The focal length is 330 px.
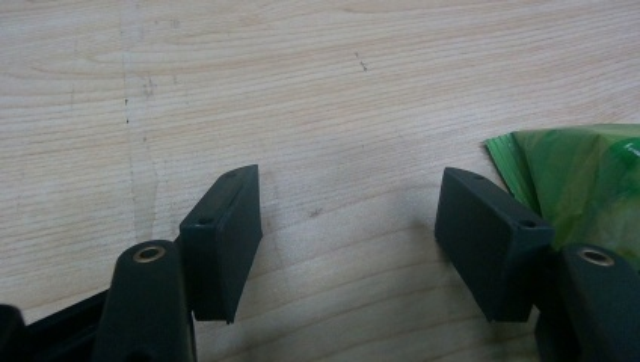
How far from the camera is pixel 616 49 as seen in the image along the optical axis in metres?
0.148

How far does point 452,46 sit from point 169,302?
0.151 meters

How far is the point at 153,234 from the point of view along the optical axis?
107 millimetres

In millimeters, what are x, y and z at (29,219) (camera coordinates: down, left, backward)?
(13, 98, -109)

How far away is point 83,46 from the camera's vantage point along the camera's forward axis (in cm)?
14.6

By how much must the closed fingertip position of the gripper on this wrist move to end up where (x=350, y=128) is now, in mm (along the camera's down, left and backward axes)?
(-28, -2, -13)

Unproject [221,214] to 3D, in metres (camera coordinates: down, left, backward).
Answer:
(0.007, 0.021, -0.069)

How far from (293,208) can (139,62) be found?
98 millimetres

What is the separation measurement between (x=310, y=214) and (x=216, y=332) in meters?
0.045

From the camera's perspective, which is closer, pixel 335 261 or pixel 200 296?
pixel 200 296

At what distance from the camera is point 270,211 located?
111mm

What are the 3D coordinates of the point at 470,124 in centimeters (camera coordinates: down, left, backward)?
(-2.2, -5.9, -12.8)

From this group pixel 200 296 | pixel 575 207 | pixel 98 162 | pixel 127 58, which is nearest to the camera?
pixel 200 296

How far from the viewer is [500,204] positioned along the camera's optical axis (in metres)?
0.073

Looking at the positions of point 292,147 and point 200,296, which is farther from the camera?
point 292,147

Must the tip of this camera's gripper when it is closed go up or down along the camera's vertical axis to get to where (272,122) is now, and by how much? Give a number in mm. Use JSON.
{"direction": "up", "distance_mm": 30}

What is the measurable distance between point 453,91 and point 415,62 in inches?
0.84

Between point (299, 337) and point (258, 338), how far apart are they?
0.038 feet

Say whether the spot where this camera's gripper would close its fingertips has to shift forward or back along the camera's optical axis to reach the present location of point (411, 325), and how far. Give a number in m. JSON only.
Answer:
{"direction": "back", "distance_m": 0.018}

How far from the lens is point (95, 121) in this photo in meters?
0.128

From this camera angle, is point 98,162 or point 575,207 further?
point 98,162

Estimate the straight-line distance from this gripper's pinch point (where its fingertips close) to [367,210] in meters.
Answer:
0.007

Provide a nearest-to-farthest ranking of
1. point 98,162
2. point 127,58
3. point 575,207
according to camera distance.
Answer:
point 575,207 → point 98,162 → point 127,58

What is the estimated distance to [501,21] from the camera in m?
0.156

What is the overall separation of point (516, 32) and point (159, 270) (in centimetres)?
17.6

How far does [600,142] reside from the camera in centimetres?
8.6

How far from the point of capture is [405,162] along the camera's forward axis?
4.73 inches
